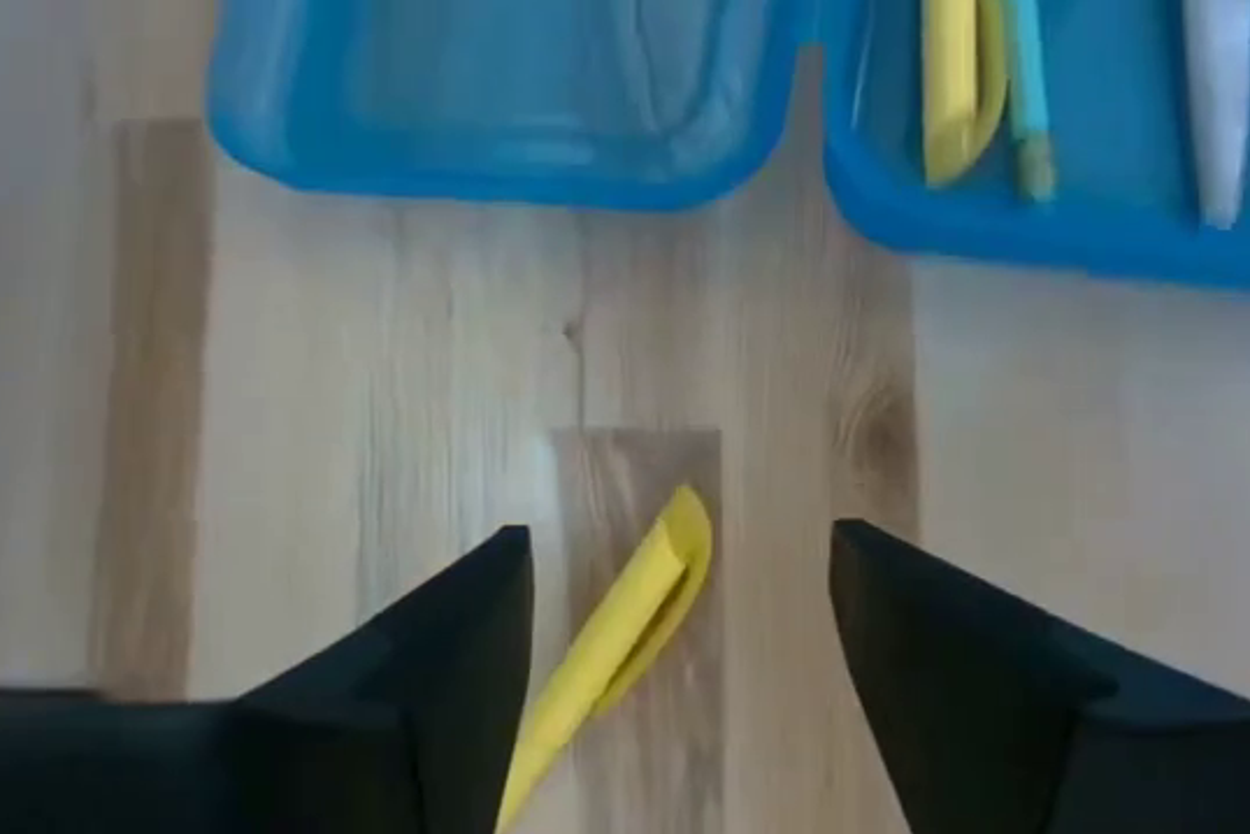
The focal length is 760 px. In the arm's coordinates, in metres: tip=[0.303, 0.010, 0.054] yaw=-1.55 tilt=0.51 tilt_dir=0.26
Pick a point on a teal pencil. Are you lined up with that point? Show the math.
Teal pencil: pixel (1030, 112)
Where the gripper would land: (694, 548)
Offset right in the picture ≈ 0.077 m
Offset up in the picture ≈ 0.098 m
Picture right, in the arm's axes = (cos(yaw), sin(yaw)) = (cos(-1.55), sin(-1.55)) = (0.021, -1.000)
Picture up, in the arm's axes = (-sin(yaw), cos(yaw)) = (1.000, 0.021)
Move = offset right × picture right + offset up × picture up = 0.077 × (0.021, -1.000) + 0.098 × (1.000, 0.021) = (0.100, -0.075) m
Goal = tip + move = (0.303, 0.010) + (0.100, -0.075) = (0.403, -0.065) m
Length of the move = √(0.100² + (-0.075)²) = 0.125 m
Lined up (within 0.02 m)? 0.125 ≥ 0.02, so no
